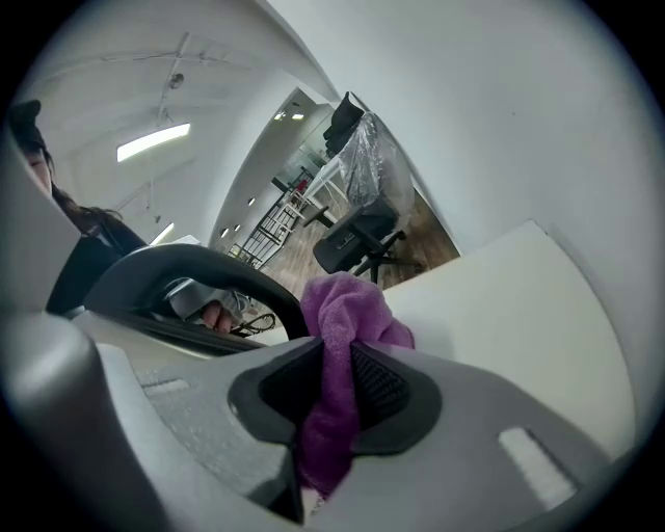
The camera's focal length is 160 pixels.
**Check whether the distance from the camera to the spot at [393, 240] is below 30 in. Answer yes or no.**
No.

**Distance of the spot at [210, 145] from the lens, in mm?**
The spot at [210, 145] sits about 2096 mm away.

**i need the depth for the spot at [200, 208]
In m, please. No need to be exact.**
About 3.03 m from the camera.

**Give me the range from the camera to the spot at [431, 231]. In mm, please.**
I'd say 926 mm.

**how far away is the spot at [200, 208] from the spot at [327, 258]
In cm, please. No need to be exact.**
Close to 418 cm.

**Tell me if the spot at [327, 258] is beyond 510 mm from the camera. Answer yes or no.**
Yes.

